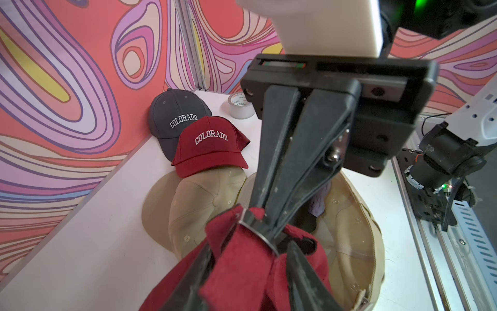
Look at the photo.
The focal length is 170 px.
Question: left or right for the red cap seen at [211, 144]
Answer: Hmm, left.

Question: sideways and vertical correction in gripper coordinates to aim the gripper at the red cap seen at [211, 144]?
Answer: It's 9.0 cm to the left and 8.0 cm down in the gripper's frame.

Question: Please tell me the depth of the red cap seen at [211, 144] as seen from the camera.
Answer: Roughly 41.0 cm from the viewpoint.

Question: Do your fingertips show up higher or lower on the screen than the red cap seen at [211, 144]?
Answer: In the picture, the fingertips appear lower than the red cap seen at [211, 144].

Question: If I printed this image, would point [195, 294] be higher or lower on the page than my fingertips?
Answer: In the image, point [195, 294] appears lower than the fingertips.

